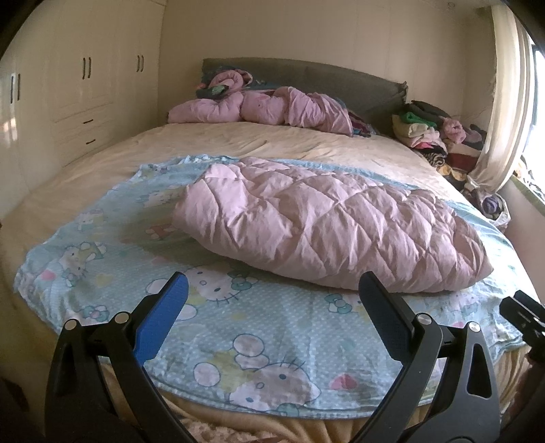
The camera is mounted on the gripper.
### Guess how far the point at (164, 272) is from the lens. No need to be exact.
26 centimetres.

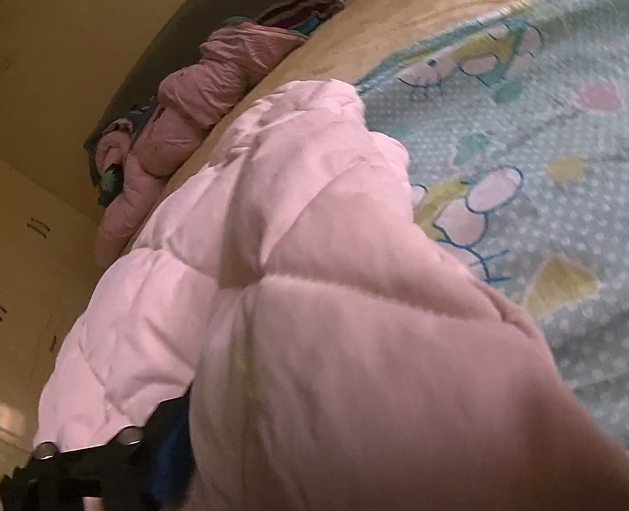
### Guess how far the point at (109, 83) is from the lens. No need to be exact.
156 centimetres.

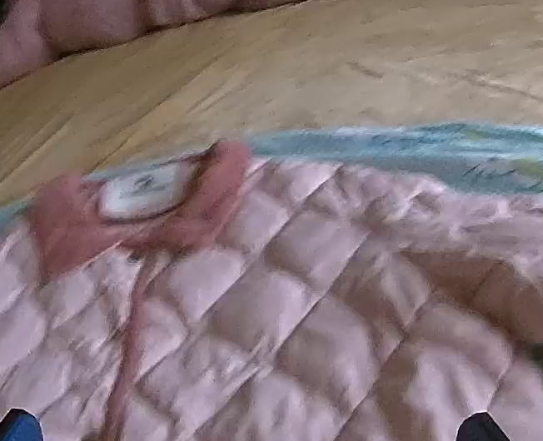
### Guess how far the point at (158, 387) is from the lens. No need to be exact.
31 centimetres.

